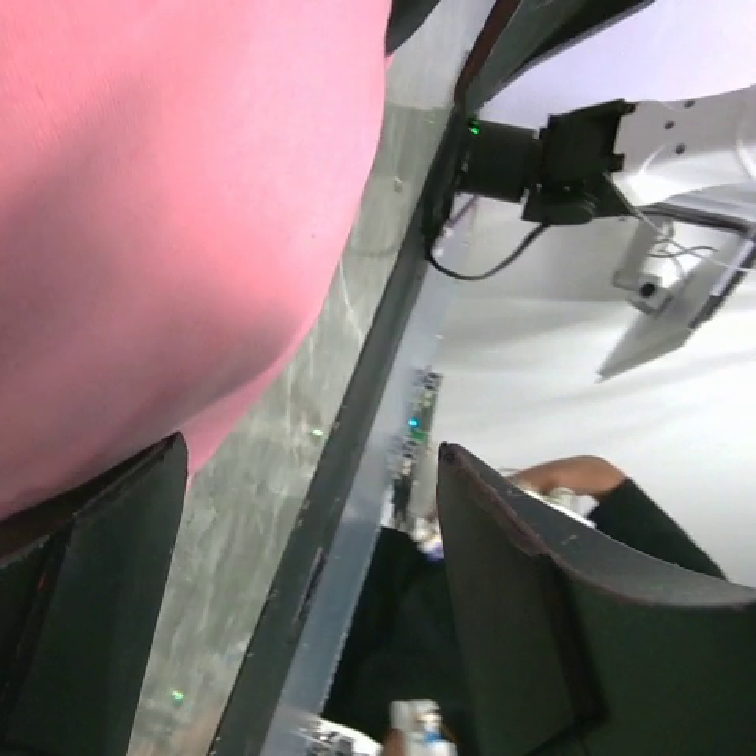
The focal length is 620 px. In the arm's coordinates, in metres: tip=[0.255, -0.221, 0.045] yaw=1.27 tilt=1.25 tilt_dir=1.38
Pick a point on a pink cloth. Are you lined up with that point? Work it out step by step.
Pink cloth: pixel (54, 150)
Spot straight below the gripper: (161, 414)
Offset right in the picture: about -0.017 m
Offset up in the picture: about 0.078 m
Picture right, in the arm's axes = (cos(yaw), sin(yaw)) = (cos(1.27), sin(1.27)) = (0.296, 0.955)
Picture up, in the arm's axes = (-sin(yaw), cos(yaw)) = (-0.955, 0.296)
Move = offset right * picture right + offset up * picture up = -0.017 * (0.296, 0.955) + 0.078 * (-0.955, 0.296) = (-0.080, 0.007) m
Goal = tip + move = (0.255, -0.221) + (-0.080, 0.007) = (0.175, -0.214) m
Length of the move = sqrt((-0.080)^2 + 0.007^2) = 0.080 m
Lined up (within 0.02 m)? 0.080 >= 0.02, so no
